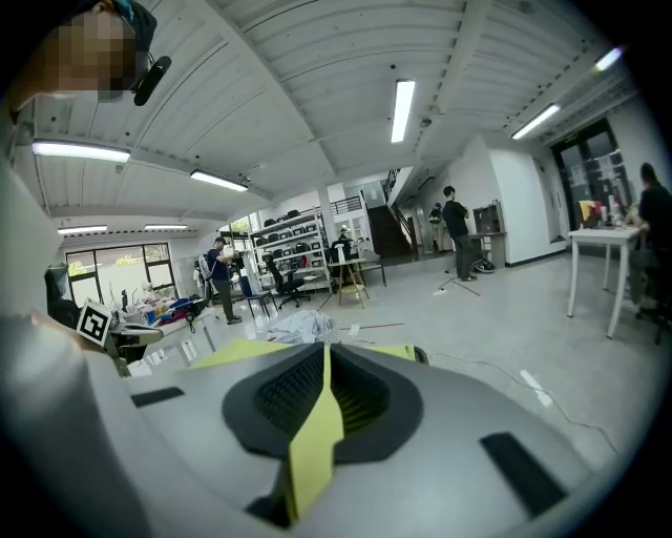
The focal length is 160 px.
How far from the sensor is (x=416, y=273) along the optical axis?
341.4 cm

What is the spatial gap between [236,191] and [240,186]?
910mm

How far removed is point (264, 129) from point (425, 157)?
11.541 ft

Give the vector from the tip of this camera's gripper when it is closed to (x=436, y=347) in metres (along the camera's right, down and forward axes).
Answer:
(0.895, 0.584, 0.955)

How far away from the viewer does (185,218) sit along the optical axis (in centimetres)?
331.9

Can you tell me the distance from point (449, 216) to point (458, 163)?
83.15 inches

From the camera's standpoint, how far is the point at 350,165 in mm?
3318

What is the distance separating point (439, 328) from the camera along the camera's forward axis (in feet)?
4.210

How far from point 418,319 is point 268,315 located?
2.338m

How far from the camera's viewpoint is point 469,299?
157.1 cm

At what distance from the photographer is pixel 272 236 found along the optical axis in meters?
3.798

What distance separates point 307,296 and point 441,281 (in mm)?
2647

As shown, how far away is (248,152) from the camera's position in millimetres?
2119

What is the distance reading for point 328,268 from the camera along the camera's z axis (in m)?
3.504

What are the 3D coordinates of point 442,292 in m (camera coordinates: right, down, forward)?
(1.715, 0.350, 2.035)

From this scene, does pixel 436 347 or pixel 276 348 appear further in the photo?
pixel 436 347

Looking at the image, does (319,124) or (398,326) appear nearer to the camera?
(398,326)

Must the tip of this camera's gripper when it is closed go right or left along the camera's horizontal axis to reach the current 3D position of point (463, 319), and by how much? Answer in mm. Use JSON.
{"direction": "right", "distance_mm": 1379}

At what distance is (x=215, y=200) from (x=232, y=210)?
37.16 inches

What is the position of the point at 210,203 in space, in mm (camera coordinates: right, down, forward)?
(-2966, -1677, 3327)

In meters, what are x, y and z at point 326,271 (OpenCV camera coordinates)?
(-0.026, 0.056, 3.454)

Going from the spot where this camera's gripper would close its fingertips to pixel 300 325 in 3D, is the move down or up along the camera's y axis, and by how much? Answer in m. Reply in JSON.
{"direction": "down", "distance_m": 0.367}

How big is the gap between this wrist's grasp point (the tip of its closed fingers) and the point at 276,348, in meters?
0.442

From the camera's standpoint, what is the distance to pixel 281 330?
1.013 metres

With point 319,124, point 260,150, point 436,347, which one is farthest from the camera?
point 260,150

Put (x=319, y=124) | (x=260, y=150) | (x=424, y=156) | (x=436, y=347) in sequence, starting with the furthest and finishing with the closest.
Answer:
(x=424, y=156) > (x=260, y=150) > (x=319, y=124) > (x=436, y=347)
